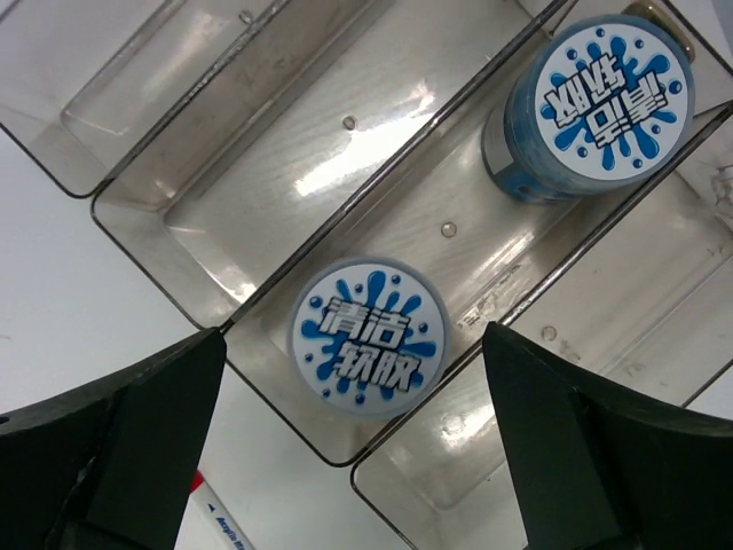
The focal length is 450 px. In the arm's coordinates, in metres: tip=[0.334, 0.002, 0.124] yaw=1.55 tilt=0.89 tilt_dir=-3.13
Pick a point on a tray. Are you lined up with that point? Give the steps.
Tray: pixel (214, 209)
Spot straight below the gripper: (357, 329)
Error right in the picture ≈ -0.081 m
Error up in the picture ≈ 0.058 m
Picture right, in the arm's axes = (cos(yaw), sin(yaw)) = (cos(1.55), sin(1.55)) = (0.021, 1.000)
Picture up, in the arm's axes = (-sin(yaw), cos(yaw)) = (-1.000, 0.021)
Move = error right × picture right + error up × picture up = -0.081 × (0.021, 1.000) + 0.058 × (-1.000, 0.021) = (-0.060, -0.080) m
New position = tip + move = (0.334, 0.002) + (-0.060, -0.080) = (0.274, -0.078) m
Length of the move = √((-0.060)² + (-0.080)²) = 0.100 m
Lined up (within 0.02 m)? 0.100 ≥ 0.02, so no
